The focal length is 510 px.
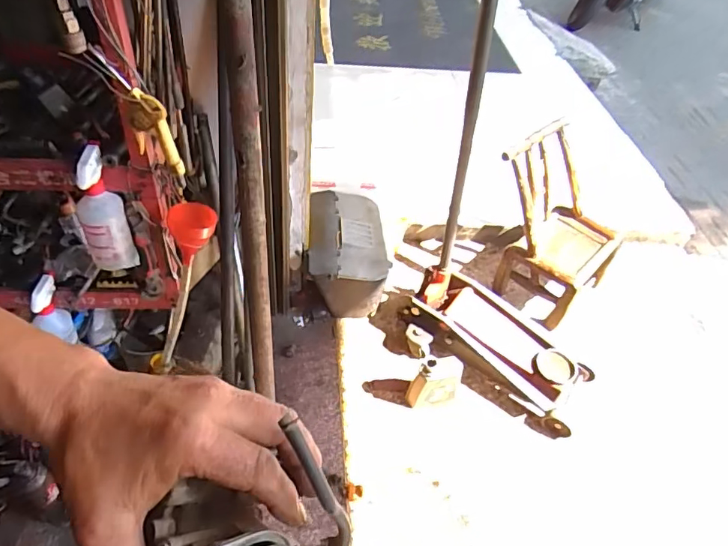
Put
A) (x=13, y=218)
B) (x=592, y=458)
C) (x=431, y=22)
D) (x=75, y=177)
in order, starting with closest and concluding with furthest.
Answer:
(x=75, y=177), (x=13, y=218), (x=592, y=458), (x=431, y=22)

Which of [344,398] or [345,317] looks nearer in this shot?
[344,398]

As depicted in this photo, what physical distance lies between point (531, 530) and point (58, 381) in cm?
121.4

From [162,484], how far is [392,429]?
1128mm

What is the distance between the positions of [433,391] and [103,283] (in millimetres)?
808

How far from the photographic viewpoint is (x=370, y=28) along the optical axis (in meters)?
2.606

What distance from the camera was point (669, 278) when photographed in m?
1.724

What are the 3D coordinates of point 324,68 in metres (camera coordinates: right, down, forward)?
(-0.174, -0.893, 2.179)

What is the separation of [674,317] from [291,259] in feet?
3.947

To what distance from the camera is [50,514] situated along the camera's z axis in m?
1.071

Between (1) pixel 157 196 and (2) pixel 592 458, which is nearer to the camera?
(1) pixel 157 196

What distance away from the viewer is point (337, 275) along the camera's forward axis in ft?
4.509

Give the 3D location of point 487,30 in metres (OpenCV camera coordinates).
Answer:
(0.240, -0.472, 0.979)

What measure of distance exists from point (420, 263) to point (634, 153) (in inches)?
47.48

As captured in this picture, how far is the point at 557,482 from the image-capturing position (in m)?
1.283

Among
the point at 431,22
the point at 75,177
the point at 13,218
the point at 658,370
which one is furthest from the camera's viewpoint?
the point at 431,22

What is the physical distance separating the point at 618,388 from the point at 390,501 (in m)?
0.716

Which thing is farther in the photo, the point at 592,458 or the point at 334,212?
the point at 334,212

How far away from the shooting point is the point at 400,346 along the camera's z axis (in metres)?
1.464

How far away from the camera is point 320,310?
1.509m

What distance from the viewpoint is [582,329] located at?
1574mm

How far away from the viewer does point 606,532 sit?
1224 millimetres

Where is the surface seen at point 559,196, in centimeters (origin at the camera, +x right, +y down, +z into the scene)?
(59.9, -23.7, 157.0)
